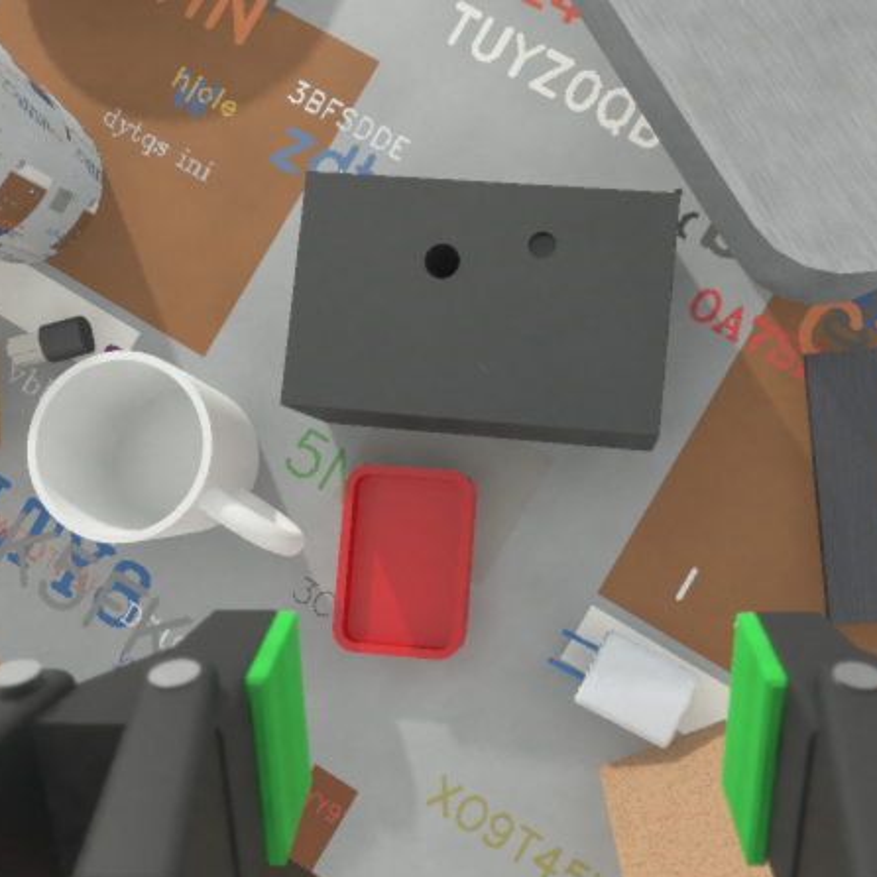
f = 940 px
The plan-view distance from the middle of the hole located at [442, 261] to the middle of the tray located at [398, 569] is 11.2 cm.
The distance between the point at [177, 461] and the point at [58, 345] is 7.2 cm.
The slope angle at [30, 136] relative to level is 86°.
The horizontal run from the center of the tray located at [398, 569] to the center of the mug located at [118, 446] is 10.6 cm.
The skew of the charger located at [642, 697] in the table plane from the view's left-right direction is 27°.
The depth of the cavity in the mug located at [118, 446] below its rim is 5.1 cm.
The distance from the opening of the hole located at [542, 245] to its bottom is 0.5 cm.
